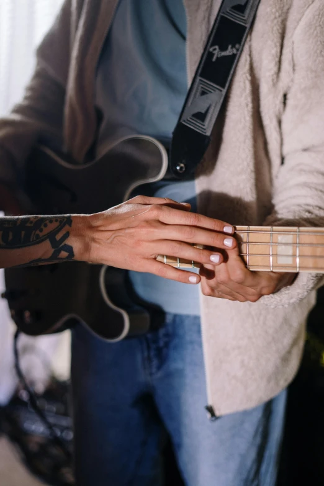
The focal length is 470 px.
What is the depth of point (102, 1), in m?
0.735
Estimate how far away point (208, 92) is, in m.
0.585
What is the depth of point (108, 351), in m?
0.720
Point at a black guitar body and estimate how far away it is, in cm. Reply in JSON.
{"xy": [83, 279], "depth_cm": 68.5}
